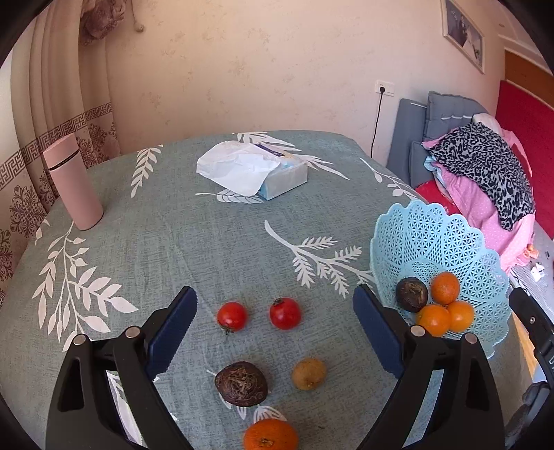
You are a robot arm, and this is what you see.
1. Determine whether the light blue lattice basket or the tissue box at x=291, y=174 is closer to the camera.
the light blue lattice basket
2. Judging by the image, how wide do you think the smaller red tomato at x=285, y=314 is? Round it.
3 cm
